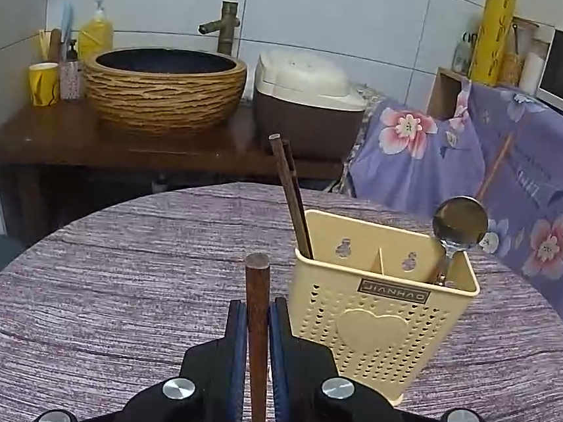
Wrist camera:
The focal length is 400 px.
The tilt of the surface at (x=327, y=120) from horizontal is 78 degrees.
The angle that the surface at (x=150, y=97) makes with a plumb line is 9 degrees.
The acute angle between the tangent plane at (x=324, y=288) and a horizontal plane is 87 degrees.
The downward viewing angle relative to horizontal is 30 degrees.
